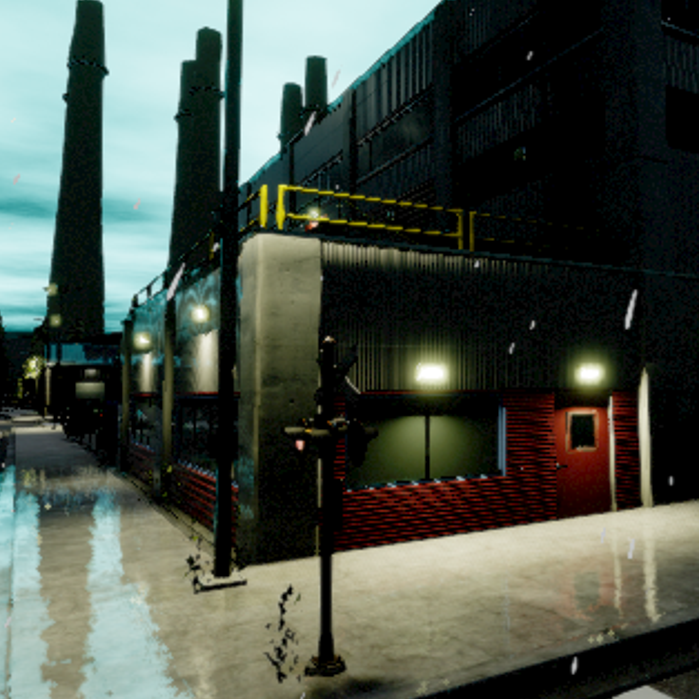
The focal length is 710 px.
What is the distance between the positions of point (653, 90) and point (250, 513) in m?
12.0

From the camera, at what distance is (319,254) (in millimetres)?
11478

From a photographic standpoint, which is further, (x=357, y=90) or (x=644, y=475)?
(x=357, y=90)

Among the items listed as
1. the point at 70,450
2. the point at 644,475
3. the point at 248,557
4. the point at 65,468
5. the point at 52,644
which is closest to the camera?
the point at 52,644

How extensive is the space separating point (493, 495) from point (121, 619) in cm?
642

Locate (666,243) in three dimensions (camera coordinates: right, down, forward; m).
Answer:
(6.95, -2.33, 14.43)

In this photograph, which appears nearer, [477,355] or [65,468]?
[477,355]

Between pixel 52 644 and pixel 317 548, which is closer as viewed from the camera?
pixel 52 644

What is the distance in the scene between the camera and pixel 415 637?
24.3 ft

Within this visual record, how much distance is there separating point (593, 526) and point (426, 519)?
3023 mm

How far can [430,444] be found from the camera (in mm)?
12439

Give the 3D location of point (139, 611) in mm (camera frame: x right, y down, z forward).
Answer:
(-2288, 2974, 9064)

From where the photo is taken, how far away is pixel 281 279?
11.2 metres

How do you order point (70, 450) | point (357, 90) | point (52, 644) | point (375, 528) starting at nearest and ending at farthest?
point (52, 644) < point (375, 528) < point (357, 90) < point (70, 450)

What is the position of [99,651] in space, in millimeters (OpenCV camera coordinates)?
(-2322, 2912, 7789)

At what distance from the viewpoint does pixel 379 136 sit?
27.5m

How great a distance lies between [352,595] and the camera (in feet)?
29.8

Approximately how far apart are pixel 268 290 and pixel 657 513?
852 centimetres

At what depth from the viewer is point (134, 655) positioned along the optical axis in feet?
24.9

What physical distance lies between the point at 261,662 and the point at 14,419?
7483 centimetres

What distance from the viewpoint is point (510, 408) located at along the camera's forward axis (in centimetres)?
1295

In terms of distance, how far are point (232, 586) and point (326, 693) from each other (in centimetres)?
378

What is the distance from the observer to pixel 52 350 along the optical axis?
8582cm
